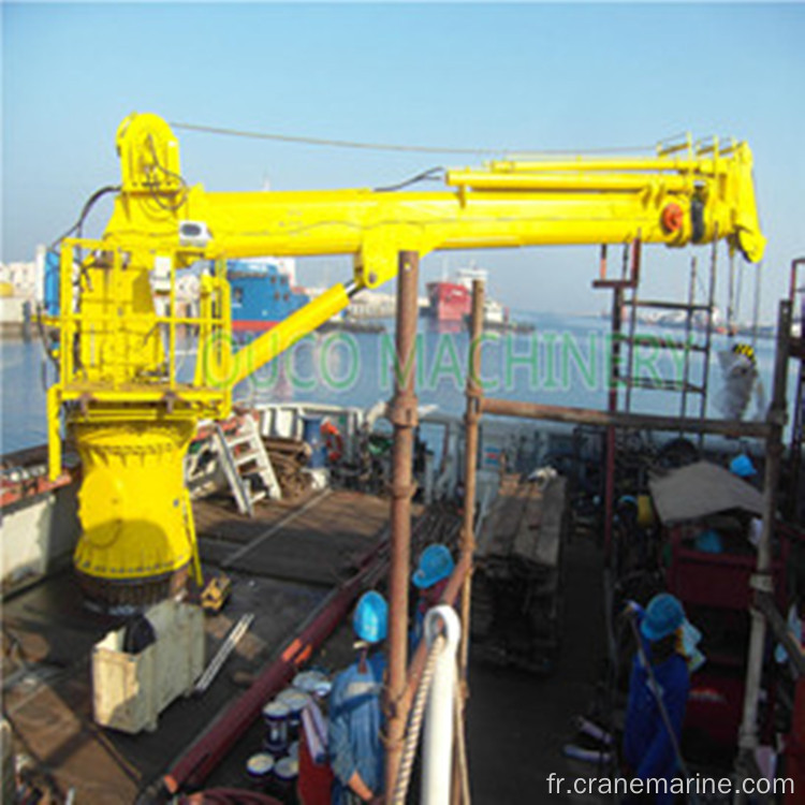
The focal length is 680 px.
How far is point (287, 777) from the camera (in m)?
4.47
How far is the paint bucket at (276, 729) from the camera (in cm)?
469.9
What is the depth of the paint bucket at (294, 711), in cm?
482.4
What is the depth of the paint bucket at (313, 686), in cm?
519.1
